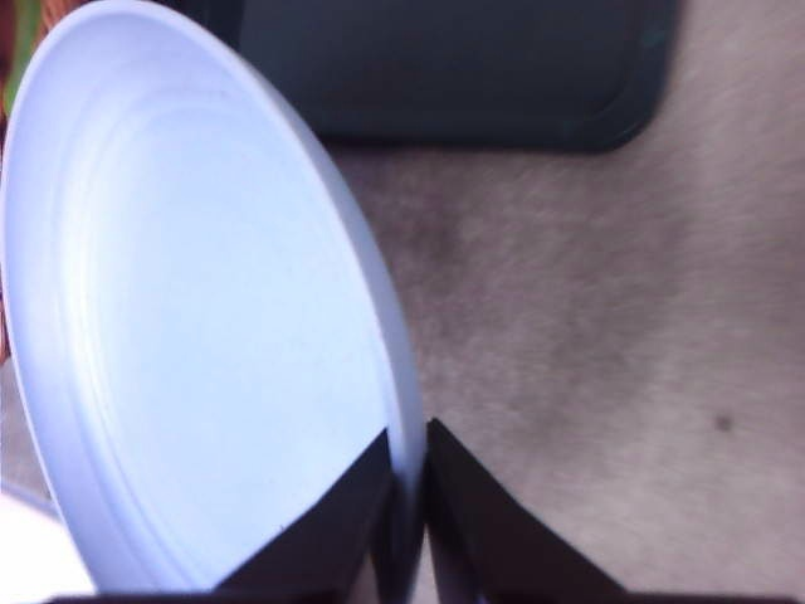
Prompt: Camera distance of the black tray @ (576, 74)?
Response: 21.6 cm.

